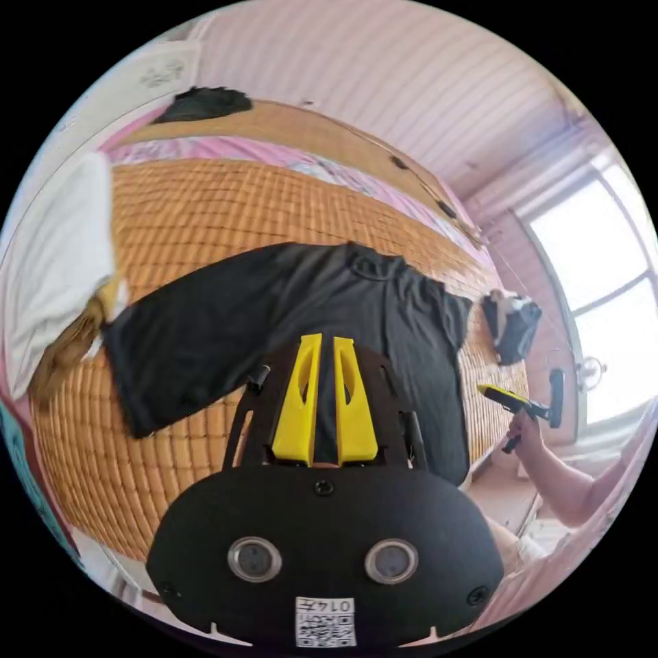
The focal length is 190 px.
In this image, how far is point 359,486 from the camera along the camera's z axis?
0.150ft

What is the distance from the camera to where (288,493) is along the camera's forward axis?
0.142 ft

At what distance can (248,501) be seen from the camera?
0.130 feet

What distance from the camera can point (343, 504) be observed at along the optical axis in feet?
0.14

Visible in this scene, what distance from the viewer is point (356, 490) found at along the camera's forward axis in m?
0.04

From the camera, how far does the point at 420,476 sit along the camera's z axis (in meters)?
0.05

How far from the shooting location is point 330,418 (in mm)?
257

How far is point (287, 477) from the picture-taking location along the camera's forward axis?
0.05 m
